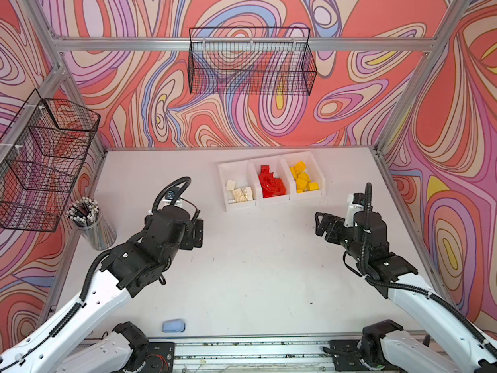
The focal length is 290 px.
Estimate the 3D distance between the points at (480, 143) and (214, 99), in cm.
82.7
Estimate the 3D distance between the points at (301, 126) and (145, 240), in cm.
87.4
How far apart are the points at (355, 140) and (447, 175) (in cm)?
43.1
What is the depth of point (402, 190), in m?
1.141
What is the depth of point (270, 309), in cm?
82.8
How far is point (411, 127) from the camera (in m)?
1.089
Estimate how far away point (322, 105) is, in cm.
114.9
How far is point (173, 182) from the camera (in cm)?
53.3
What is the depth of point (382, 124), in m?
1.215
